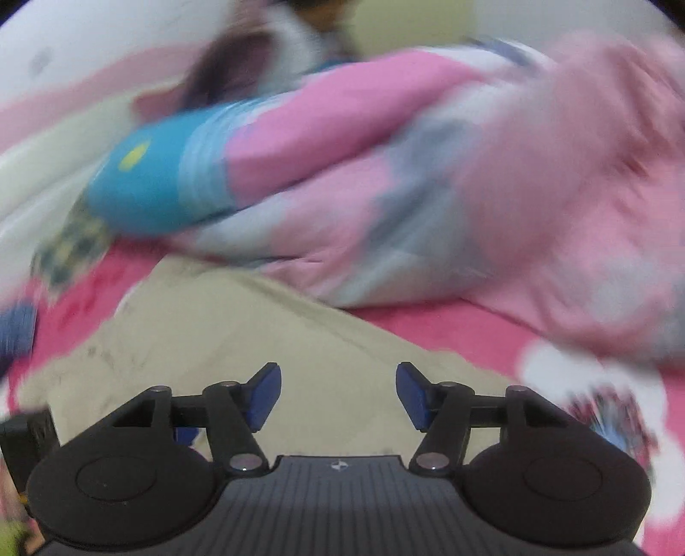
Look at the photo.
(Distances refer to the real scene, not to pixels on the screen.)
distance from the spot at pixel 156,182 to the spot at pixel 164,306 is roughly 0.17 metres
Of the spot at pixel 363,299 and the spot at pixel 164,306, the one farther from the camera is the spot at pixel 164,306.
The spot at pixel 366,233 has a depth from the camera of 0.28 metres.
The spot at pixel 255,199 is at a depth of 0.34 metres.
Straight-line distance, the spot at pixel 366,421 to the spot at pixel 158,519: 0.22 metres.
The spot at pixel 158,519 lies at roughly 0.04 metres from the camera.
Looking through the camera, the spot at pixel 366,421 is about 0.24 metres away.
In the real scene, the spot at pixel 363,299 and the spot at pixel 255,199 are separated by 0.16 metres, point to point.
